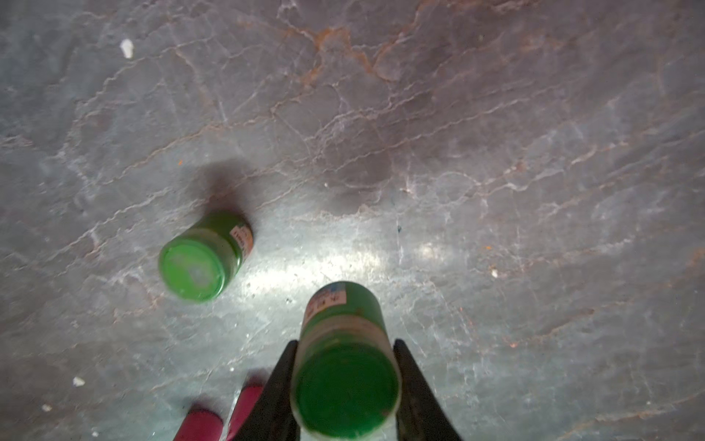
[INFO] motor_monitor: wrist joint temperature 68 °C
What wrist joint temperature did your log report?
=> 68 °C
Is the camera closer to the spot at (449,214) than to the spot at (86,386)? Write 1 for yes and 0 for no.
=> 1
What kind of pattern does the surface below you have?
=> It has a marble-like pattern of thin, pale and brownish veins on grey.
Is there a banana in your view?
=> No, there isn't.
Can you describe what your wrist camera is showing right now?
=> I'm looking down at a grey, marble-like surface with light reflecting off it. A green-topped container is between my dark gripper fingers, and another one is off to the left. Part of something dark pink or red shows at the bottom edge.
In this photo, does the small green jar at (343,393) lie less than 3 cm from the point the shot was taken from? Write 1 for yes and 0 for no.
=> 0
